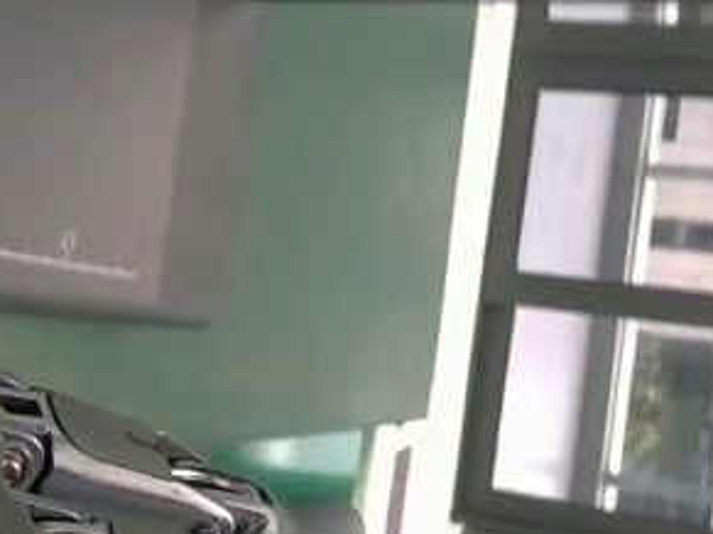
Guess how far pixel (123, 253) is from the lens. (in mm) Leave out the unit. 431
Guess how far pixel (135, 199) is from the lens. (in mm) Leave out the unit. 434
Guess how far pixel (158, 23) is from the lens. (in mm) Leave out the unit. 436
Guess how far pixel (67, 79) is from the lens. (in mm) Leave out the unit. 399
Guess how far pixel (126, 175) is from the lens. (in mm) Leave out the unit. 429
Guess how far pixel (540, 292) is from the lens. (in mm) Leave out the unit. 2311
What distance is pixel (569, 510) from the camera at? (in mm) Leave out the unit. 2175
